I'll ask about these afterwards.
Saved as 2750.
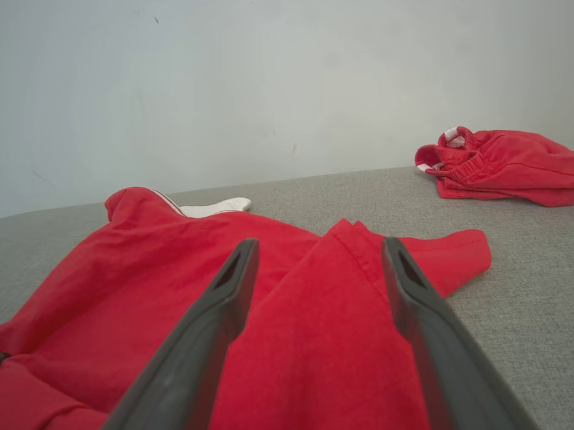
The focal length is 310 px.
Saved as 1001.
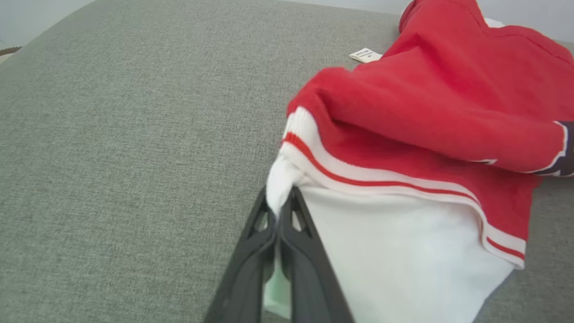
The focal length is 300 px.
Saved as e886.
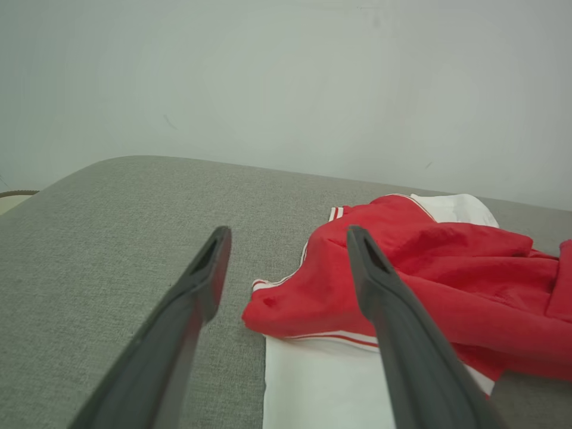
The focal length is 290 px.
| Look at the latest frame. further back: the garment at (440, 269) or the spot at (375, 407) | the garment at (440, 269) |
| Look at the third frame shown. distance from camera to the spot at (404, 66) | 51.8 centimeters |
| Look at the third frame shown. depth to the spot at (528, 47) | 49.2 centimeters |
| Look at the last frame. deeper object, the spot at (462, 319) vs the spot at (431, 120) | the spot at (431, 120) |
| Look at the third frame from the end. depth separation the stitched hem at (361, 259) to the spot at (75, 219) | 24.7 centimeters |
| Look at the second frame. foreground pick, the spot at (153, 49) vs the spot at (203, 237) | the spot at (203, 237) |
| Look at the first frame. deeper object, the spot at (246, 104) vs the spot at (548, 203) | the spot at (246, 104) |
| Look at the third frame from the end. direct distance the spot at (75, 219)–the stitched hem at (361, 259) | 42.6 centimeters |
